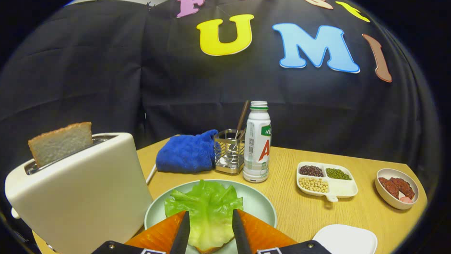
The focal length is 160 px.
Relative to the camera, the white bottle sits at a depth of 31.0cm.
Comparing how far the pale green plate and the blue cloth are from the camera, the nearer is the pale green plate.
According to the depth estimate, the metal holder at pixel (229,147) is 40.3cm from the camera.
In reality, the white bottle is 5.7cm wide.
